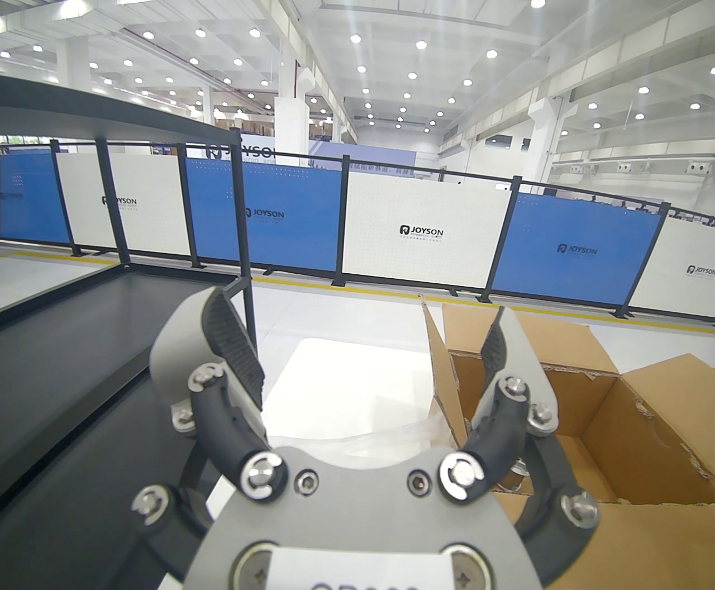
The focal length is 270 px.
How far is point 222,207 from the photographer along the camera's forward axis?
247.2cm

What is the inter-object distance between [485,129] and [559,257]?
457.6cm

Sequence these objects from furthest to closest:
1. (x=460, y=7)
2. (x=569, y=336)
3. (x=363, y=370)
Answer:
(x=460, y=7) → (x=363, y=370) → (x=569, y=336)

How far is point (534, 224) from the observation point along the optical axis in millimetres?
2365

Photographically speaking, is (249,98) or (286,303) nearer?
(286,303)

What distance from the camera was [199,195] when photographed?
242.8 centimetres

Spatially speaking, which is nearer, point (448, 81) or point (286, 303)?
point (286, 303)

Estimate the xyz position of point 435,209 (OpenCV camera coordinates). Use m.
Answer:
(0.639, -0.774, 2.387)

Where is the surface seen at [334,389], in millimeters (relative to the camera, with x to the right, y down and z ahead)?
(-64, 200, 563)

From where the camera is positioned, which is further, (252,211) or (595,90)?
(595,90)

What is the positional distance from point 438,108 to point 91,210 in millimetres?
6217

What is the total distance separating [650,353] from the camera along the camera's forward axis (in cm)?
198.4

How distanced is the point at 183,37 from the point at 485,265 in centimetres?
533.4

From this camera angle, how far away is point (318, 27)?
12.144 feet

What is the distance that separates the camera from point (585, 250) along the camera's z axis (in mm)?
2411

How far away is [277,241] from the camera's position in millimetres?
2623

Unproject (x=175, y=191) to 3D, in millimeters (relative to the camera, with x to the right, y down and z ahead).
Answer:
(-1755, -961, 2393)

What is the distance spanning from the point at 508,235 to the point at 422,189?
901 mm

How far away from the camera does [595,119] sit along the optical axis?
170.07 inches

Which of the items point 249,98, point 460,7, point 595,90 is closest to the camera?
point 460,7

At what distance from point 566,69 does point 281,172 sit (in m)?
4.839

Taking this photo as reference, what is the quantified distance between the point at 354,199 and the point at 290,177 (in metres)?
0.615

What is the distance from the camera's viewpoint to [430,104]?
5.520m
